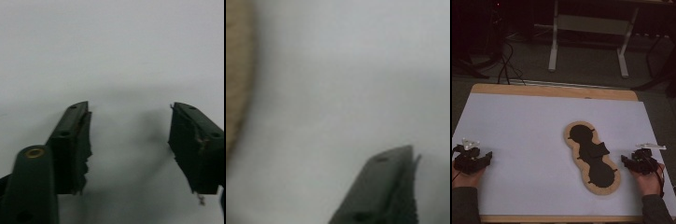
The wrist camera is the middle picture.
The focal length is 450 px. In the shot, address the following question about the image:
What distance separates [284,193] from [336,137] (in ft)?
0.081

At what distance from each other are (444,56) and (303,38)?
5.2 centimetres

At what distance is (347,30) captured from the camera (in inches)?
6.79

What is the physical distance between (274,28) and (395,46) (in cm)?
4.8

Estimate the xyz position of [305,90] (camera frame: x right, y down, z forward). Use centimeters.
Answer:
(-1.0, -0.7, 16.8)

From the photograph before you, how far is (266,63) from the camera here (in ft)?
0.586

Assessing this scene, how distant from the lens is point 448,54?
0.504ft

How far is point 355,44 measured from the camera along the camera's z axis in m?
0.168

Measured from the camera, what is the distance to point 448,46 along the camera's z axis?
155 millimetres

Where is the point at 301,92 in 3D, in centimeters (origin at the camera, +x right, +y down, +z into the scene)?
(-1.2, -0.7, 16.8)

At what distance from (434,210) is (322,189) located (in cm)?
3.7

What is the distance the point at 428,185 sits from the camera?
137mm

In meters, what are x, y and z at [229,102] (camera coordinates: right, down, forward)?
(-0.033, -0.002, 0.158)

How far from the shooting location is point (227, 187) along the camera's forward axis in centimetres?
15.6

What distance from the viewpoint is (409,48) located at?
0.160 metres

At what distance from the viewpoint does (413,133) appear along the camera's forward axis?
0.480ft

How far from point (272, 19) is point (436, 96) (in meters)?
0.072
